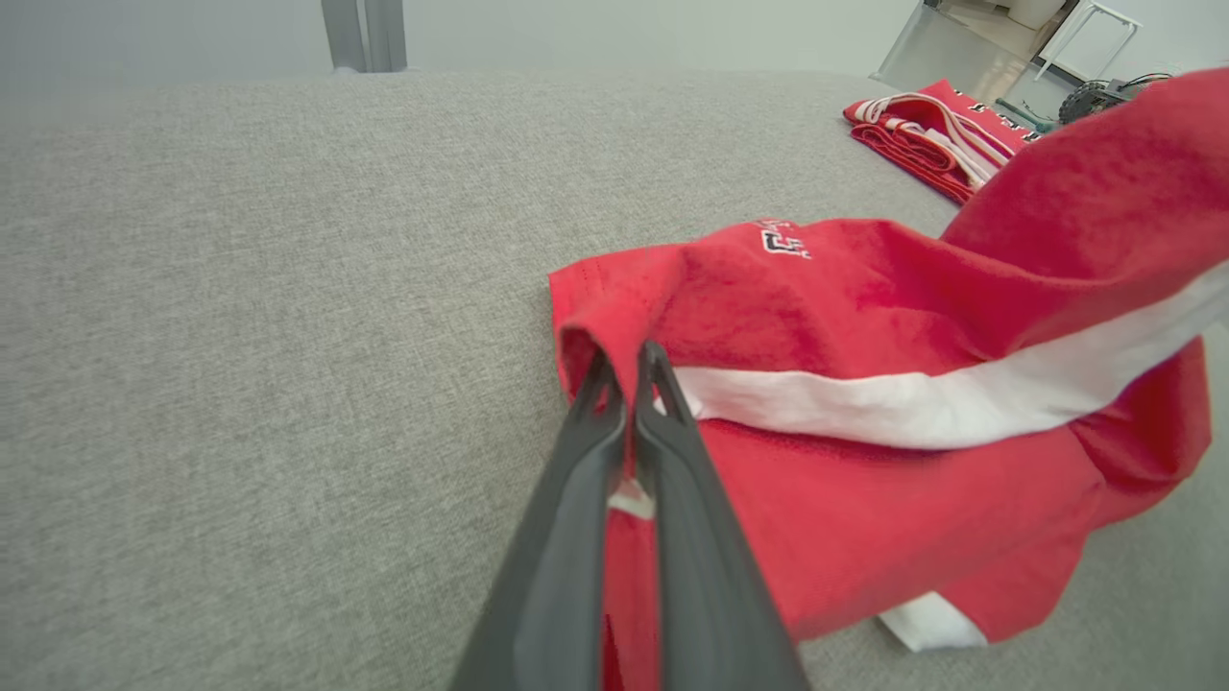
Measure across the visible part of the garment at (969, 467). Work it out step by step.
Physical size ≈ 13.3 cm
Edge pixels: (894, 223), (1019, 630)
Size in pixels = sqrt((1019 - 894)^2 + (630 - 223)^2) = 426 px
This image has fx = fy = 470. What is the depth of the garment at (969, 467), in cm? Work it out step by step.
Distance = focal length * physical size / size in pixels = 470 * 13.3 / 426 = 14.7 cm
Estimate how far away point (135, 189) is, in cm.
15.9
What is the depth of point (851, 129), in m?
0.354
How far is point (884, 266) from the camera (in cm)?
16.8
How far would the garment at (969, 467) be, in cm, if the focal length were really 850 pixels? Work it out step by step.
Distance = focal length * physical size / size in pixels = 850 * 13.3 / 426 = 26.5 cm
